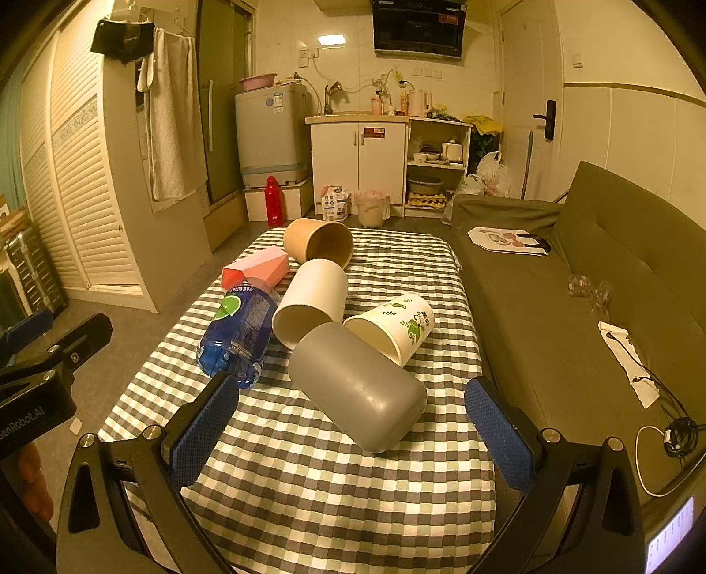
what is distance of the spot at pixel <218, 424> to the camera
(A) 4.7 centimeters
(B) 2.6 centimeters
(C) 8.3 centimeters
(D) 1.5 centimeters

C

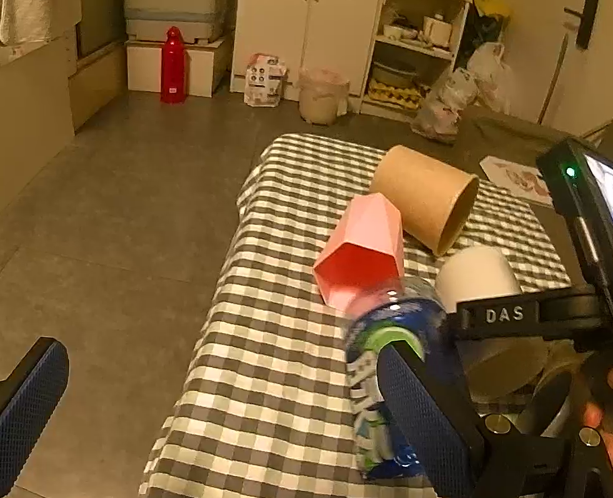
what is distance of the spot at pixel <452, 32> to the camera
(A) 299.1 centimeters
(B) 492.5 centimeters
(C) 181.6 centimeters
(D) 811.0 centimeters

C

